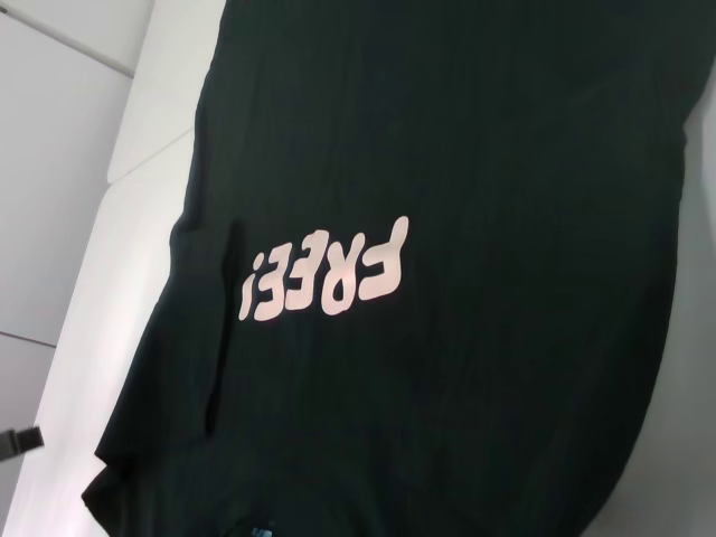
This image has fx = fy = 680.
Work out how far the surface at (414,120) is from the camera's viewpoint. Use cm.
Looks like 39.5 cm.
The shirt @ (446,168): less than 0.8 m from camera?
Yes
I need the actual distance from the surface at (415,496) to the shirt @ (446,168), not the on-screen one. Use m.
Best guess: 0.166 m.
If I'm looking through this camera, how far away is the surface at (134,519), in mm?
494 mm or so.
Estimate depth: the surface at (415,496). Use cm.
The camera is 30.0 cm from the surface at (415,496).
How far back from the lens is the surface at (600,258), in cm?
26.7 cm or so.
